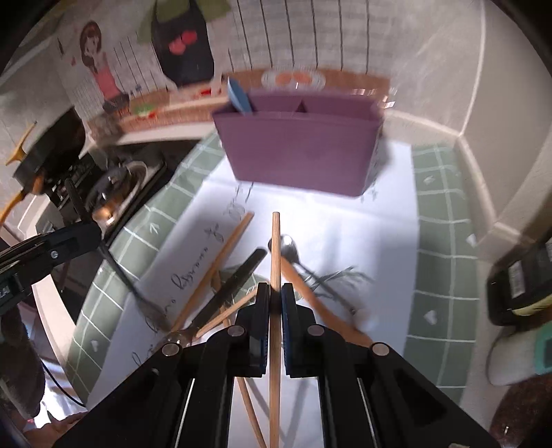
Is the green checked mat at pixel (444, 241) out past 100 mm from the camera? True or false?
true
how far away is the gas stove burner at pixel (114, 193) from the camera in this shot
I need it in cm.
Looks like 29 cm.
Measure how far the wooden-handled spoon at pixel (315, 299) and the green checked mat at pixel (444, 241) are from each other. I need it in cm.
Around 17 cm, point to point.
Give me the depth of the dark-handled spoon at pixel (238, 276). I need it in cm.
It's about 22 cm away.
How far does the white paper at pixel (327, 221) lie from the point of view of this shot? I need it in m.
Around 0.24 m.
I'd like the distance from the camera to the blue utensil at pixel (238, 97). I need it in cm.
Maybe 23 cm.
